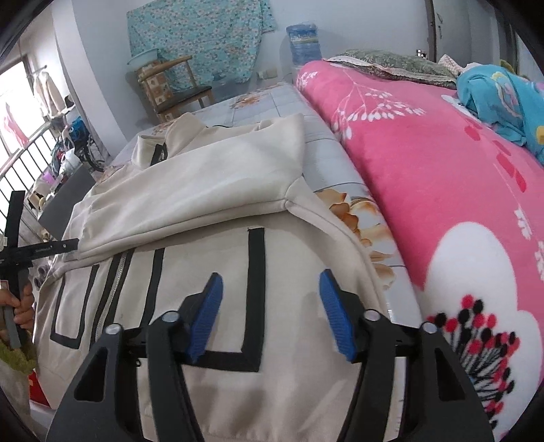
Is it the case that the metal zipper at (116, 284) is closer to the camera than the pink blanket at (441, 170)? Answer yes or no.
no
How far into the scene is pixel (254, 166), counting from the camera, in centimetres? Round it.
24 centimetres
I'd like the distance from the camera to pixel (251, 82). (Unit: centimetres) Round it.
161 centimetres
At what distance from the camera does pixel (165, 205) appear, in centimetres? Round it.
24 centimetres
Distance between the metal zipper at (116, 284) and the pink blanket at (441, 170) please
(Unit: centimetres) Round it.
39 centimetres
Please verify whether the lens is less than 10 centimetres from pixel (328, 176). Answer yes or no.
no
